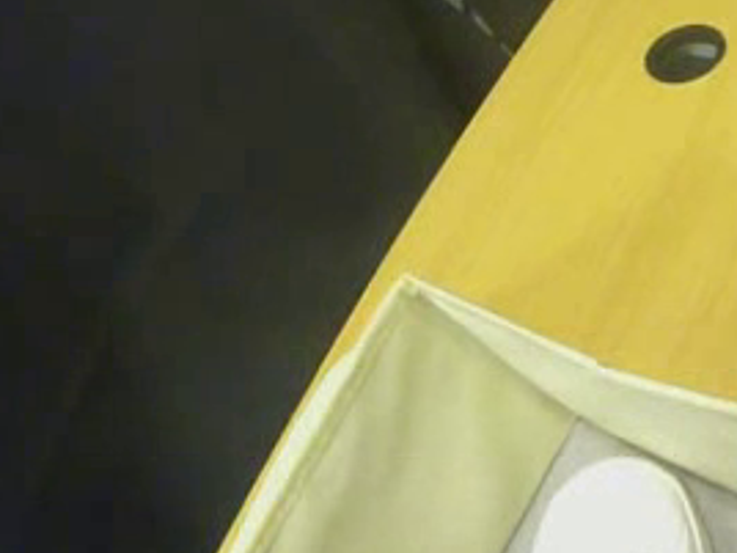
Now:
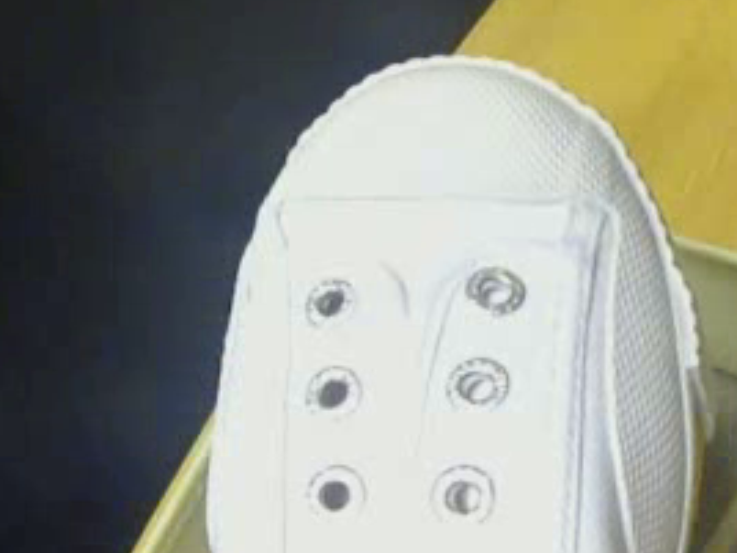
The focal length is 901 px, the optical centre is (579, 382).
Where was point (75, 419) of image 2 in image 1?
[90, 534]
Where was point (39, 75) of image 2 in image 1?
[29, 189]
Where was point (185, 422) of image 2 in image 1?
[200, 550]
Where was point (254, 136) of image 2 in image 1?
[247, 246]
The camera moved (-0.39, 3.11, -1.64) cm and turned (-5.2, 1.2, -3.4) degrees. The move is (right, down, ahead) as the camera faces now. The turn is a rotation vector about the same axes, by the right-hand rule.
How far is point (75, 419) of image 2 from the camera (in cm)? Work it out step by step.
Same point in image 1: (90, 534)
Lens distortion: too large to triangulate
Depth by eye ≈ 90.3 cm
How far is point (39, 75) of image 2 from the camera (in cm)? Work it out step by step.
Same point in image 1: (29, 189)
Lens distortion: too large to triangulate
Depth by eye ≈ 70.1 cm
